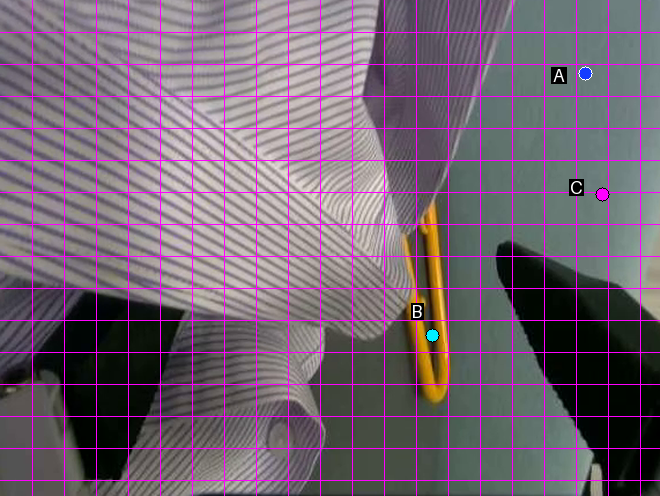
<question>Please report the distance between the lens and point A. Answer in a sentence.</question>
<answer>The camera is 361mm from point A.</answer>
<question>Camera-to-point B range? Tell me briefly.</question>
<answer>About 326mm.</answer>
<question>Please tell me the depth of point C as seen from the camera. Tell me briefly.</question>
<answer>Estimated at 335mm.</answer>
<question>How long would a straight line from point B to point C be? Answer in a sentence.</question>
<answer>It comes to 178mm.</answer>
